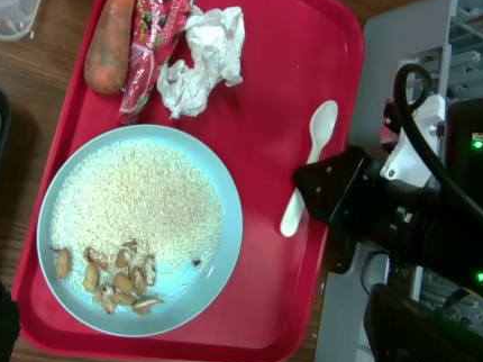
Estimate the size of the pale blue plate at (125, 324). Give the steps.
Real size ≈ 18.5 cm
Edge pixels: (139, 125), (139, 336)
Apparent size = 336 − 125 = 211 px
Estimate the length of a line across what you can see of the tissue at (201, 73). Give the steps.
Real size ≈ 9.3 cm
Edge pixels: (201, 10), (201, 111)
Apparent size = 111 − 10 = 101 px
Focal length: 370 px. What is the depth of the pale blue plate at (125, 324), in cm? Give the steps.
Depth = focal length × real size / apparent size = 370 × 18.5 / 211 = 32.4 cm
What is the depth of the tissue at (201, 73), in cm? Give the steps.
Depth = focal length × real size / apparent size = 370 × 9.3 / 101 = 34.1 cm
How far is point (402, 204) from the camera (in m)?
0.27
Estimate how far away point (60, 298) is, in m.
0.29
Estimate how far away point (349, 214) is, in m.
0.30
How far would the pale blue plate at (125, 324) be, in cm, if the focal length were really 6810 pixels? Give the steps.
Depth = focal length × real size / apparent size = 6810 × 18.5 / 211 = 597.1 cm
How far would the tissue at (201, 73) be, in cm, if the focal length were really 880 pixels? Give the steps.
Depth = focal length × real size / apparent size = 880 × 9.3 / 101 = 81.0 cm
